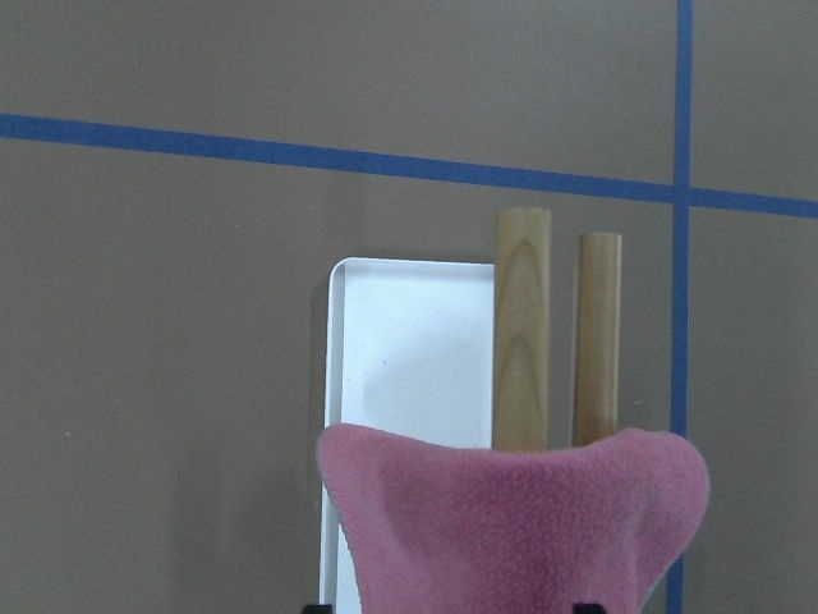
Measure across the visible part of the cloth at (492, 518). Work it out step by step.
Real size: about 11.2 cm
Edge pixels: (340, 518), (701, 518)
Size in pixels = 701 - 340 = 361 px
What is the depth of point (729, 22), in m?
0.34
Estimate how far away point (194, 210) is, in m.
0.26
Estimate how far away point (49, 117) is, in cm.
24.9
